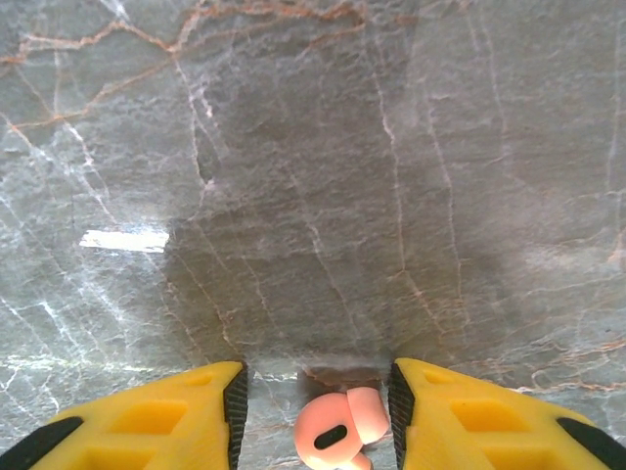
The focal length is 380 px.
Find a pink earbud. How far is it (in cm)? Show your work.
Location: (337, 434)
Endpoints: (294, 428), (386, 428)
Span in the image = 386 - 294 = 92 px
True span ~ 2.1 cm
Depth = focal length * true span / span in the image = 380 * 2.1 / 92 = 8.7 cm
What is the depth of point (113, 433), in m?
0.059
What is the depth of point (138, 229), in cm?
7.5
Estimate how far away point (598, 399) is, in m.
0.095
